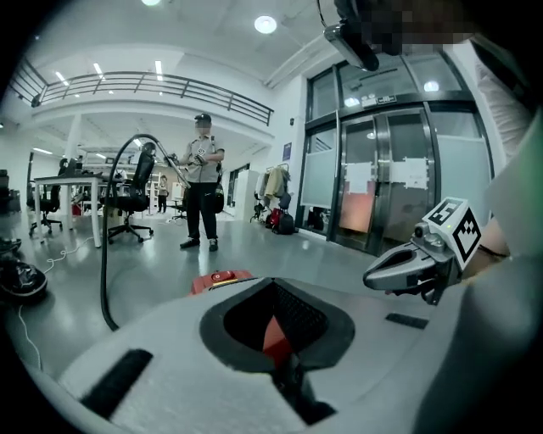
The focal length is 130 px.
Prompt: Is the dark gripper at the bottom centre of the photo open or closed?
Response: It appears open.

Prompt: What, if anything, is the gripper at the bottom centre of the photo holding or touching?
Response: No object can be clearly seen held by the gripper, although something red is visible through its opening.

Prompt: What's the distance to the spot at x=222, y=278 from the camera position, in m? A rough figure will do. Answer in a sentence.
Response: I'd say 0.3 meters.

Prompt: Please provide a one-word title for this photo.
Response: Office

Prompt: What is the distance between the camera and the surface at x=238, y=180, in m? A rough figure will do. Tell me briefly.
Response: Approximately 4.5 meters.

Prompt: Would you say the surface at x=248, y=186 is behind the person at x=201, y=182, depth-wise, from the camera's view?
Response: yes

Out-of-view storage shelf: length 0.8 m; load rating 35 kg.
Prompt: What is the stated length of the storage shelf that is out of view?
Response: The stated length of the storage shelf is 0.8 m.

